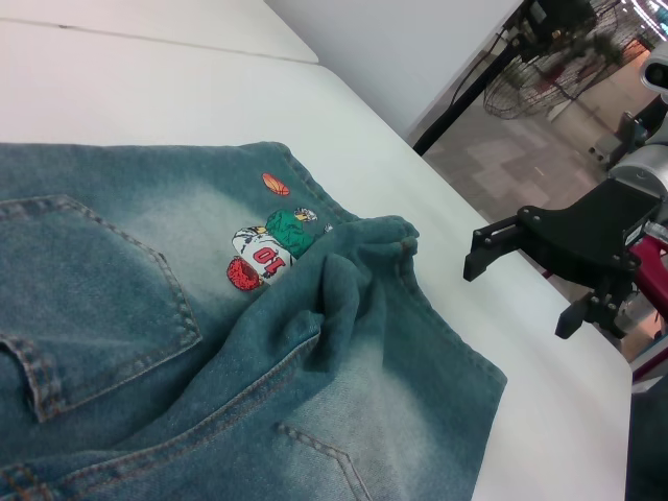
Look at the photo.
Depth reading at pixel (x=216, y=314)?
Depth: 371 mm.

pixel (x=136, y=360) further from lens than the hem at (x=451, y=336)
No.

Let me know the depth of pixel (x=57, y=134).
The camera is 411 mm from pixel (x=57, y=134).

Is pixel (x=215, y=101) less than 200 mm out from the lens?
No.

Tell me the distance between the camera and pixel (x=533, y=324).
686 mm, roughly.

What's the depth of pixel (x=365, y=460) in this frame?
I'd say 354 mm.

How far does pixel (x=215, y=101) sit from the hem at (x=451, y=336)?
They're about 302 mm apart.

What's the as-the-crow-flies distance from pixel (x=484, y=173) to pixel (x=136, y=360)?
3169 mm

